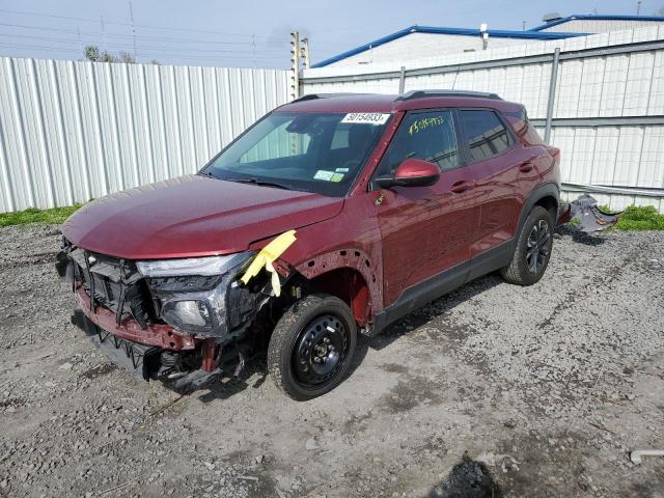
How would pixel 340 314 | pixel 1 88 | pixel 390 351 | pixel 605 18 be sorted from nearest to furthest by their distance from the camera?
pixel 340 314 < pixel 390 351 < pixel 1 88 < pixel 605 18

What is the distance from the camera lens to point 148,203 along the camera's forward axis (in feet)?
11.0

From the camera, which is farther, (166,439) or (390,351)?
(390,351)

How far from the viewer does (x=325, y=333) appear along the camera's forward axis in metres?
3.34

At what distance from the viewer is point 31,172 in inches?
354

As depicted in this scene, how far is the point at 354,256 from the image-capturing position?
10.9 ft

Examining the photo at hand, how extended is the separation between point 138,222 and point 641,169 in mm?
7912

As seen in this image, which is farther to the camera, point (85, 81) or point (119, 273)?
point (85, 81)

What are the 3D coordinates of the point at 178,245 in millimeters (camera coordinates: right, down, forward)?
(-830, -20, 2750)

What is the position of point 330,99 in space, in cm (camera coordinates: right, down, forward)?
(-1, -134, 453)

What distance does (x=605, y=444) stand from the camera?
300 cm

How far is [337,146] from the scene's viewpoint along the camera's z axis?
3861 mm

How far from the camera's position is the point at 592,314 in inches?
192

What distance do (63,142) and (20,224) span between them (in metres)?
1.84

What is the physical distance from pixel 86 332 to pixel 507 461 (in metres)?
2.76

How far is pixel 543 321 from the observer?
4.75 metres

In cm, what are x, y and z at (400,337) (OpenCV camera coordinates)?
(60, 77, 441)

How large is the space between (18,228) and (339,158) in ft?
21.4

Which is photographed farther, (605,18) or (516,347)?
(605,18)

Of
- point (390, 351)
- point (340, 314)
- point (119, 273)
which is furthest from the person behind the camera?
point (390, 351)

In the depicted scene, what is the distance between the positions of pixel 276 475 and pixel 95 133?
8.60 metres

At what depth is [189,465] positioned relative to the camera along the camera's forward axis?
2.85 meters

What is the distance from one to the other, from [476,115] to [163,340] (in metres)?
3.38
